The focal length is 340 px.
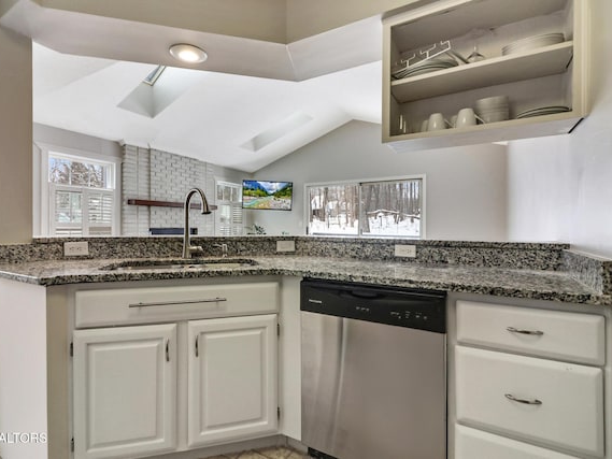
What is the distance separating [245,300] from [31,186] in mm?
1294

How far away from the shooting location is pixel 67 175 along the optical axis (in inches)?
187

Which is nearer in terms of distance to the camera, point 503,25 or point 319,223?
point 503,25

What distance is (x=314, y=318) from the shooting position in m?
1.52

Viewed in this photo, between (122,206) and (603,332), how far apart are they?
583cm

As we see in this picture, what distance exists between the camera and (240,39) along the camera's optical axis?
174cm

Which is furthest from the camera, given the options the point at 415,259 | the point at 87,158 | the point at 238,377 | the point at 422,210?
the point at 422,210

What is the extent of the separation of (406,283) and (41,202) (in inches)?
198

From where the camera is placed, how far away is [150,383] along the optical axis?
4.62 feet

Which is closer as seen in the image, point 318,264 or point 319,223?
point 318,264

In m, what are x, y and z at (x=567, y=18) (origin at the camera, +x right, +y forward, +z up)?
(1.05, 1.41, 0.85)

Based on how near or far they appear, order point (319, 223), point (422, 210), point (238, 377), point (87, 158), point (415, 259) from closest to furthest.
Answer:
point (238, 377) → point (415, 259) → point (87, 158) → point (422, 210) → point (319, 223)

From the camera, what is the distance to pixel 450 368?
1.27m

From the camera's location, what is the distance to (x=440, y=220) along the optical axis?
19.8 feet

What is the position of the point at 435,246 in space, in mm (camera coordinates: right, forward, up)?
(688, 1849, -92)

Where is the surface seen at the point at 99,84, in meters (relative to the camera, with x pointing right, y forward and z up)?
(-2.38, 3.84, 1.67)

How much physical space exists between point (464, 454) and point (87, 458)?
4.79 feet

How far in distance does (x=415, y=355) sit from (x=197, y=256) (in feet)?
4.35

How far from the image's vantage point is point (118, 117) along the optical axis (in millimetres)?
4622

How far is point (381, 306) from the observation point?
136 cm

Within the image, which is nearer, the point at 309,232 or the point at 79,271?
the point at 79,271

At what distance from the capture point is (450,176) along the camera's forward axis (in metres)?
5.96

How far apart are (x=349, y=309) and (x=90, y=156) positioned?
5.12 m
